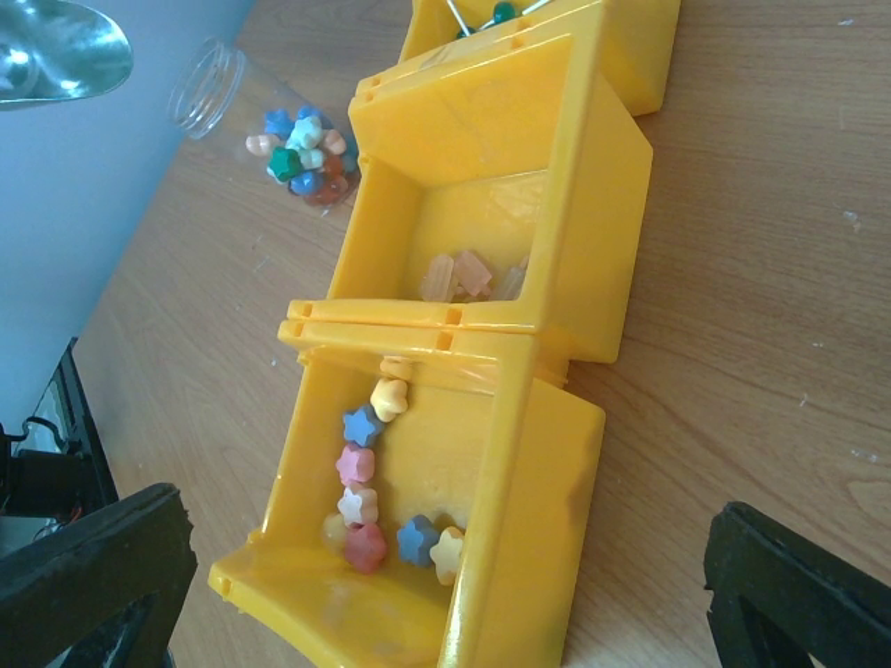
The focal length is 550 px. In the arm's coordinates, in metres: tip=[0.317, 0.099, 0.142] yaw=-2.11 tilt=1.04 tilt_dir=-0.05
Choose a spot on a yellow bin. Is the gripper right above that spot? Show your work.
Yellow bin: at (493, 451)
Going straight down, the gripper lands at: (691, 551)
Offset right in the picture ≈ -0.029 m
Offset up in the picture ≈ 0.025 m
Picture right, in the arm's axes = (cos(yaw), sin(yaw)) = (cos(-2.11), sin(-2.11)) = (-0.513, -0.858)
Picture up, in the arm's axes = (-sin(yaw), cos(yaw)) = (0.858, -0.513)
Move = offset right · picture right + offset up · picture up = -0.029 · (-0.513, -0.858) + 0.025 · (0.858, -0.513) = (0.036, 0.012) m
Target = tip + move = (0.317, 0.099) + (0.036, 0.012) = (0.353, 0.111) m
Length of the move = √(0.036² + 0.012²) = 0.038 m
Lined up (within 0.02 m)? 0.038 ≥ 0.02, so no
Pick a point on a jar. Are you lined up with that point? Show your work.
Jar: at (230, 105)
Going straight down, the gripper lands at: (691, 551)
Offset right in the picture ≈ -0.200 m
Offset up in the picture ≈ 0.253 m
Picture right, in the arm's axes = (cos(yaw), sin(yaw)) = (cos(-2.11), sin(-2.11)) = (-0.513, -0.858)
Picture up, in the arm's axes = (-sin(yaw), cos(yaw)) = (0.858, -0.513)
Move = offset right · picture right + offset up · picture up = -0.200 · (-0.513, -0.858) + 0.253 · (0.858, -0.513) = (0.320, 0.042) m
Target = tip + move = (0.317, 0.099) + (0.320, 0.042) = (0.637, 0.141) m
Length of the move = √(0.320² + 0.042²) = 0.323 m
Lined up (within 0.02 m)? 0.323 ≥ 0.02, so no
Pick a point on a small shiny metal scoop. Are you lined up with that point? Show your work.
Small shiny metal scoop: at (63, 49)
Going straight down, the gripper lands at: (691, 551)
Offset right in the picture ≈ -0.258 m
Offset up in the picture ≈ 0.271 m
Picture right, in the arm's axes = (cos(yaw), sin(yaw)) = (cos(-2.11), sin(-2.11)) = (-0.513, -0.858)
Picture up, in the arm's axes = (-sin(yaw), cos(yaw)) = (0.858, -0.513)
Move = offset right · picture right + offset up · picture up = -0.258 · (-0.513, -0.858) + 0.271 · (0.858, -0.513) = (0.365, 0.082) m
Target = tip + move = (0.317, 0.099) + (0.365, 0.082) = (0.682, 0.181) m
Length of the move = √(0.365² + 0.082²) = 0.374 m
Lined up (within 0.02 m)? 0.374 ≥ 0.02, so no
